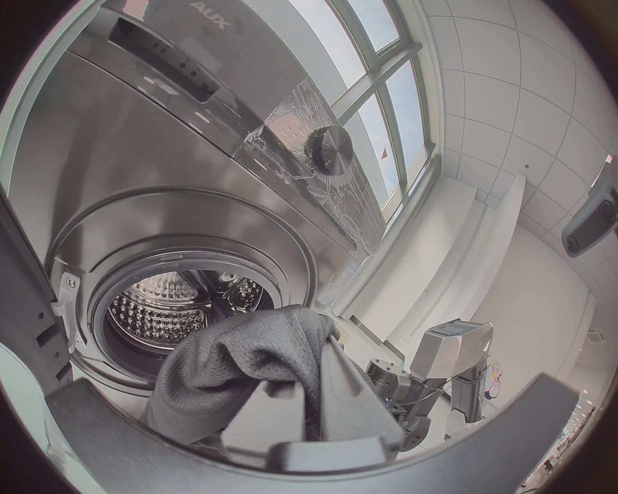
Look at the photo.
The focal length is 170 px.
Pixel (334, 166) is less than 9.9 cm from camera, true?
nope

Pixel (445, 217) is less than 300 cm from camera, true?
yep

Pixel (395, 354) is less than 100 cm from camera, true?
nope

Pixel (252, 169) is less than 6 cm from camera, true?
nope

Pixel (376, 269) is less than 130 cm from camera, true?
nope

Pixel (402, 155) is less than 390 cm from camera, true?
yep

